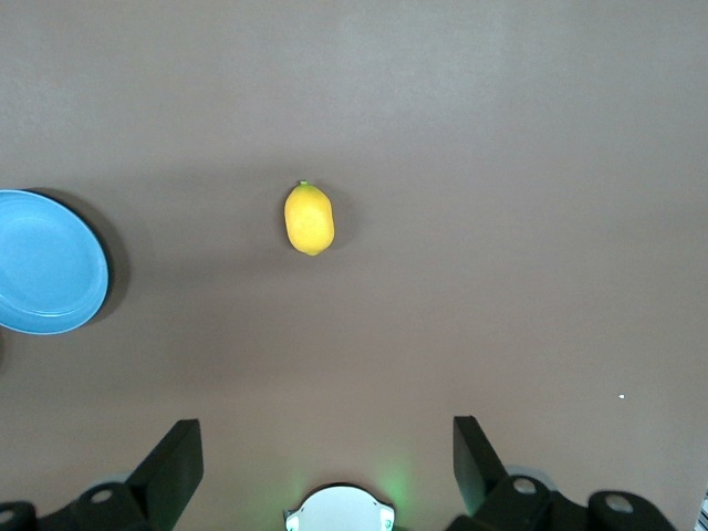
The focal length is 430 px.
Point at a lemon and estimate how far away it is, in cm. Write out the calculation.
Position in the image: (308, 207)
Opposite edges: (303, 180), (314, 255)
Apparent size = sqrt((314 - 303)**2 + (255 - 180)**2) = 76 px
Physical size ~ 9.3 cm
Depth = focal length * physical size / apparent size = 430 * 9.3 / 76 = 52.6 cm
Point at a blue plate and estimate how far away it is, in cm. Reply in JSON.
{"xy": [52, 259], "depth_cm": 56.0}
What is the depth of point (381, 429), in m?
0.690
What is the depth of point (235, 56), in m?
0.502
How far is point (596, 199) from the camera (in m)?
0.581
